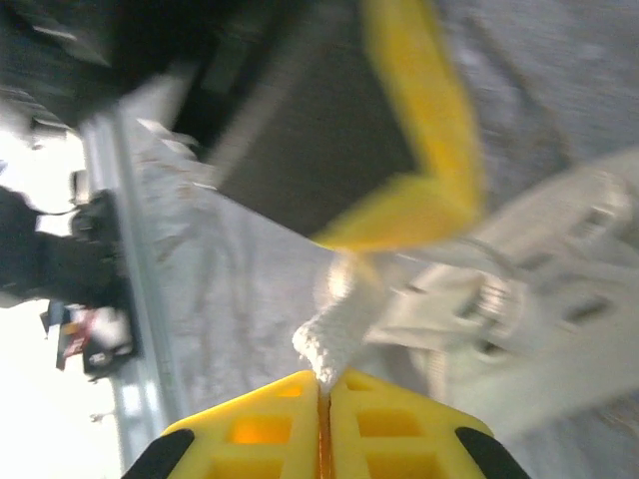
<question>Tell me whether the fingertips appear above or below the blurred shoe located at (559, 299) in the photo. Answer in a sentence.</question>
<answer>In the photo, the fingertips are below the blurred shoe located at (559, 299).</answer>
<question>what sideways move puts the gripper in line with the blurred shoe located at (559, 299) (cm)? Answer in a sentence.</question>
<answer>The left/right gap between the gripper fingers and the blurred shoe located at (559, 299) measures 9.0 cm right.</answer>
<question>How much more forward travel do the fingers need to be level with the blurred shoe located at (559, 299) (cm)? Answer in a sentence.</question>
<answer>The forward offset of the blurred shoe located at (559, 299) from the gripper's fingertips along the approach axis is 5.4 cm.</answer>
